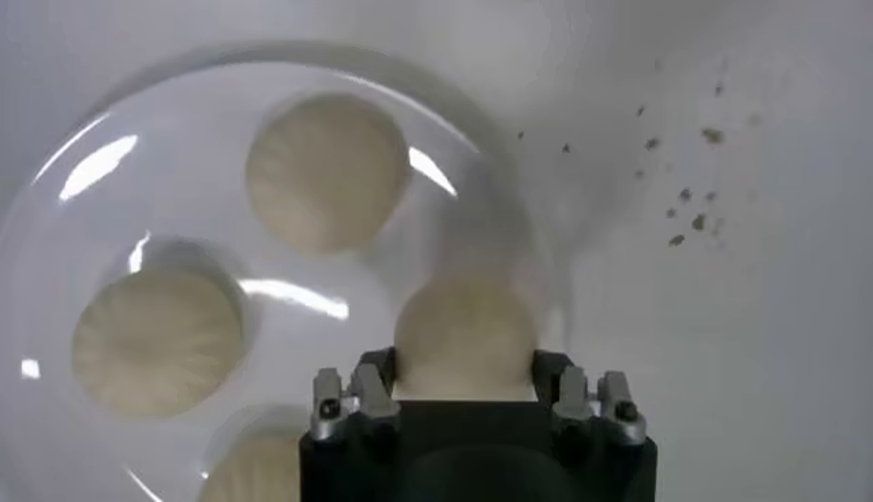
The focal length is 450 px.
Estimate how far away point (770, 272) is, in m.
0.320
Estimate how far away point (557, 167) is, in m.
0.303
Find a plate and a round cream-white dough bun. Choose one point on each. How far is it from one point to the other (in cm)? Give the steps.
Plate: pixel (131, 202), depth ≈ 26.4 cm
Round cream-white dough bun: pixel (329, 157), depth ≈ 26.6 cm
Difference in the image plane ≈ 12.1 cm
Depth difference = 26.6 − 26.4 = 0.2 cm
Straight-line distance = √(difference in the image plane² + depth difference²) = √(12.1² + 0.2²) = 12.1 cm
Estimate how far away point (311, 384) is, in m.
0.295
